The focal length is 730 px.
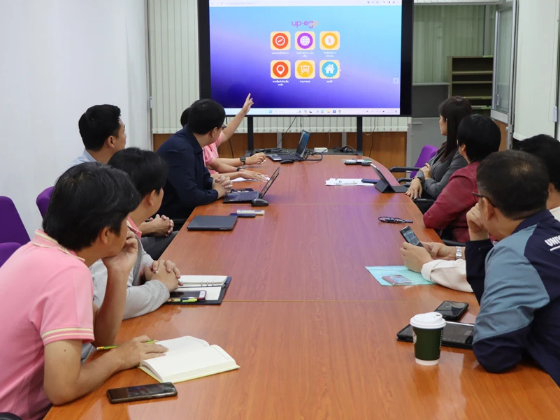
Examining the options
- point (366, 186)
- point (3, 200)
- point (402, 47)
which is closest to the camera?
point (3, 200)

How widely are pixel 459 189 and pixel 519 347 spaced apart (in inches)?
72.9

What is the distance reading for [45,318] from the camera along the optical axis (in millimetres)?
1683

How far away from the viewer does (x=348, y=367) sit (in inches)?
75.0

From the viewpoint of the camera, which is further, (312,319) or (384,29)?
(384,29)

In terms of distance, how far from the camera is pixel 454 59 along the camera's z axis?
8487mm

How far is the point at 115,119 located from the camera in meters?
4.03

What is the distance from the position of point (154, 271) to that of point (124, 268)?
570mm

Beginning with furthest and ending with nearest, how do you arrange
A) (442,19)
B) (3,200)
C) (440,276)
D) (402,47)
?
1. (442,19)
2. (402,47)
3. (3,200)
4. (440,276)

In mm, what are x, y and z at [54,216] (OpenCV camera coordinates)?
(-556, 15, 1788)

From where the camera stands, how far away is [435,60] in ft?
29.0

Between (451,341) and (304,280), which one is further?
(304,280)

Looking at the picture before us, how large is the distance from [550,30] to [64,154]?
3974 millimetres

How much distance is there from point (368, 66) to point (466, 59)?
2420 millimetres

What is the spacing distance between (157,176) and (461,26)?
6.88 metres

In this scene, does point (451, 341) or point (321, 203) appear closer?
point (451, 341)

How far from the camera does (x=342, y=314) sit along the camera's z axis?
7.60ft

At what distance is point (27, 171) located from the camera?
4.55 metres

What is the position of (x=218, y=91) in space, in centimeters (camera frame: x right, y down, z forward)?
(-57, -110, 672)

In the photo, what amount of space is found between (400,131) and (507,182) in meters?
6.23

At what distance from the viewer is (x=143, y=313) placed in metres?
2.32

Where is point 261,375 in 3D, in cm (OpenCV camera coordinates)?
(-5, 42, 186)

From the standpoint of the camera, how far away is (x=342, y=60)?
665cm
